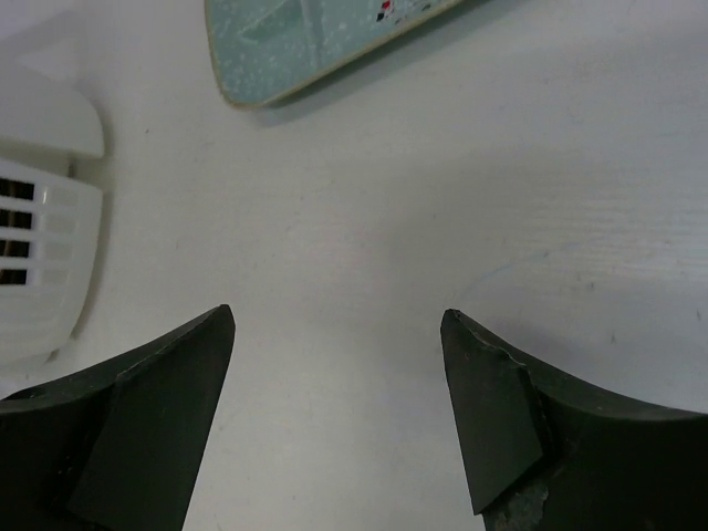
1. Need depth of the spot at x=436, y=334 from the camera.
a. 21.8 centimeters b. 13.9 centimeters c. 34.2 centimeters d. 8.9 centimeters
a
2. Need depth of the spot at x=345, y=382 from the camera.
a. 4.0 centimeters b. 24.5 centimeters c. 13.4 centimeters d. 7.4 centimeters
b
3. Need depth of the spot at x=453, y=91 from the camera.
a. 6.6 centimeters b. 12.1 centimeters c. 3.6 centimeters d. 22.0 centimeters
d
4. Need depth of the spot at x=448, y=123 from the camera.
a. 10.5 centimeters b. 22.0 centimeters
b
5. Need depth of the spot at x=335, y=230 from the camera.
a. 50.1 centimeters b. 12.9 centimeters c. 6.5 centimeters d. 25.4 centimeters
d
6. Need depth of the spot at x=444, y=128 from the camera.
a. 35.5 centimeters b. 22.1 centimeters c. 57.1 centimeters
b
